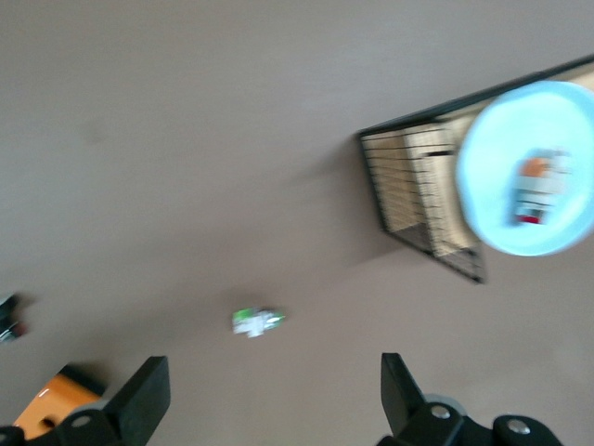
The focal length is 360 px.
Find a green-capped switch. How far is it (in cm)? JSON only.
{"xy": [258, 321], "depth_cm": 53.0}
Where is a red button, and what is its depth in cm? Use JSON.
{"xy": [530, 219], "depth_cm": 39.3}
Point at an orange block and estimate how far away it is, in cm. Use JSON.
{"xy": [46, 410], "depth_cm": 48.0}
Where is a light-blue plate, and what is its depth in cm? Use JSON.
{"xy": [491, 186], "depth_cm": 38.6}
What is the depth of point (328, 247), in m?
0.56
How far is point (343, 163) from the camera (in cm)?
53.3
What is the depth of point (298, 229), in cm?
54.4
